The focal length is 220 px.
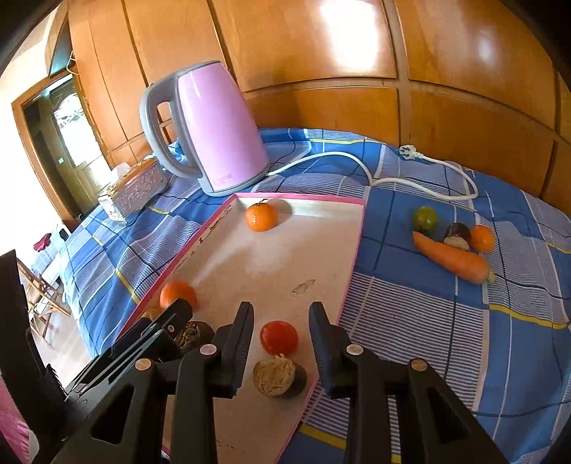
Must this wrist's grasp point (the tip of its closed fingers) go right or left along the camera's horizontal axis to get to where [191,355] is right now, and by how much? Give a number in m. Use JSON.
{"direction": "left", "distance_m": 0.035}

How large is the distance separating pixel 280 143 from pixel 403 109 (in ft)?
0.96

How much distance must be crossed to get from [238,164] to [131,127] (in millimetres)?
829

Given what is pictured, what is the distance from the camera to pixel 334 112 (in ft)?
1.28

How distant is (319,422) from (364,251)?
0.581 feet

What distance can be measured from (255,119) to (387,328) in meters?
0.54

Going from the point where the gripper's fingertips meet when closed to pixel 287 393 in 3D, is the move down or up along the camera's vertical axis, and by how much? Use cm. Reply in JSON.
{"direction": "down", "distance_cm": 6.0}

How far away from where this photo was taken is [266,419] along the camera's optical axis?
0.13 metres

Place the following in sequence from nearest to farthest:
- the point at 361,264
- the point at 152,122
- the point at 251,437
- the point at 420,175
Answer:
the point at 251,437
the point at 361,264
the point at 152,122
the point at 420,175

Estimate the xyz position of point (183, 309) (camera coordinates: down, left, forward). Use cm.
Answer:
(4.6, 7.4, 15.0)

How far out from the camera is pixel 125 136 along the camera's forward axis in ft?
2.58

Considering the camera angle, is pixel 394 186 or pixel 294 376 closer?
pixel 294 376

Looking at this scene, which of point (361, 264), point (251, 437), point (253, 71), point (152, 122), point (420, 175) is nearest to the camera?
point (251, 437)

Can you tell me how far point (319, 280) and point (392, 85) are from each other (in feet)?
1.30

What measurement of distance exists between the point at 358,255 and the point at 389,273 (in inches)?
1.61

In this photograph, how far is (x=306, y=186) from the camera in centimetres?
32.1

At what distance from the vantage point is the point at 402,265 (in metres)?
0.21

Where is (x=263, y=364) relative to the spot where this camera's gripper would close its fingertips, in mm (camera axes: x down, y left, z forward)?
(44, 13, 9)

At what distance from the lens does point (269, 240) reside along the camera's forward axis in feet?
0.87

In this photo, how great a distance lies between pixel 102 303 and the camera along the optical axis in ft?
0.83

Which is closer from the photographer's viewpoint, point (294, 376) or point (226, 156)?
point (294, 376)

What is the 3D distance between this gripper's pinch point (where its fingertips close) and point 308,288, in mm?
81

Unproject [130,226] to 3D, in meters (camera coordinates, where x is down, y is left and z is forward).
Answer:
(-0.054, 0.357, 0.432)

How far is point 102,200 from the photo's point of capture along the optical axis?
1.301ft

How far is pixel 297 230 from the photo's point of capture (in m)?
0.27

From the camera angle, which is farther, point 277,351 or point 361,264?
point 361,264

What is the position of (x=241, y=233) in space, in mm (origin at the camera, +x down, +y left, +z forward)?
(-20, 52, 287)
